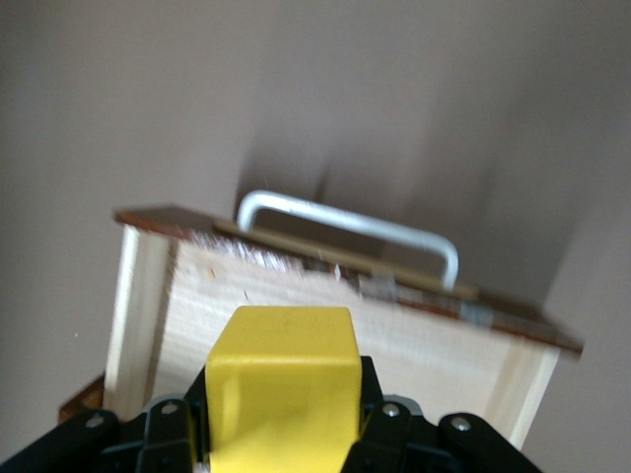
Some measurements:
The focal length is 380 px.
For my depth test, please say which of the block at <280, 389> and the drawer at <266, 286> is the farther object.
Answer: drawer
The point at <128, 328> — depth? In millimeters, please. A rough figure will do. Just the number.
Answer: 315
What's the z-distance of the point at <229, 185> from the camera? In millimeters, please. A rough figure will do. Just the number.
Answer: 444
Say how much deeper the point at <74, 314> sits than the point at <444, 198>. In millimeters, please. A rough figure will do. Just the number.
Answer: 127
